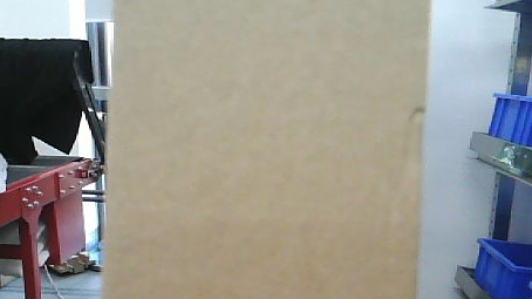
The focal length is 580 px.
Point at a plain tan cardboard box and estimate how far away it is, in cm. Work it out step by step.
Position in the image: (259, 247)
Edges: (105, 238), (417, 253)
Span in the image = √((417 − 105)² + (253 − 238)²) = 312 px
Physical span ≈ 4.3 cm
Distance = focal length × physical span / span in the image = 580 × 4.3 / 312 = 8.0 cm
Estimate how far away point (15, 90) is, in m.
2.01
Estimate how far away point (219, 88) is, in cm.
7.9
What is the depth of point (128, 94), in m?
0.08
